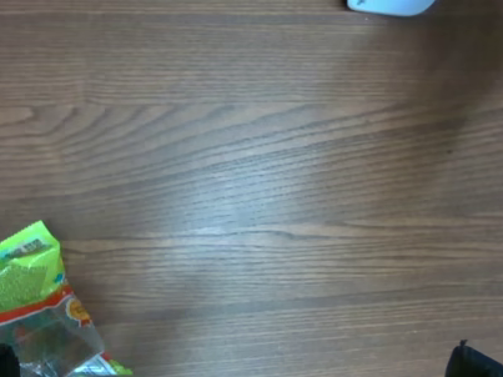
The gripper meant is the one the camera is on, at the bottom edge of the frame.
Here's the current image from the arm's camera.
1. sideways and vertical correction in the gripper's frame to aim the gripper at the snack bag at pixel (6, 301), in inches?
6.6 left, 4.5 down
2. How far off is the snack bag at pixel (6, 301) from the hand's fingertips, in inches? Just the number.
10.7
